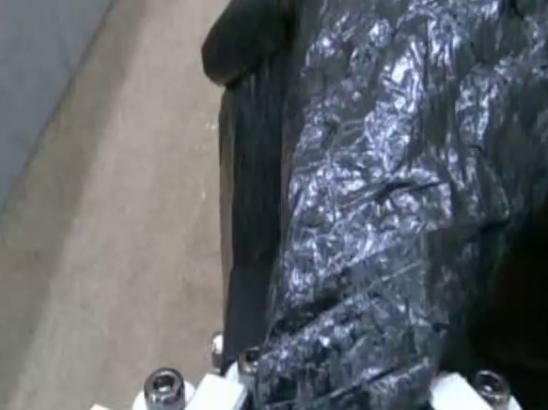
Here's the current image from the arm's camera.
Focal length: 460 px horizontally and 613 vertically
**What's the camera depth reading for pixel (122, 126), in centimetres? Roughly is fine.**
56 cm

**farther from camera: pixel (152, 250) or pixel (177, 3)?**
pixel (177, 3)

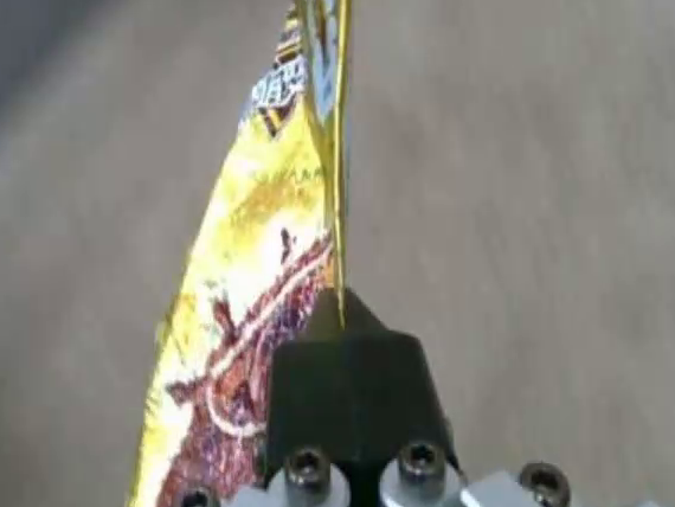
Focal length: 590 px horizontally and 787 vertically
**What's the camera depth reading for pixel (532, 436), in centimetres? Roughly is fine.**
38 cm

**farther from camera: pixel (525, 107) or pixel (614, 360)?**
pixel (525, 107)

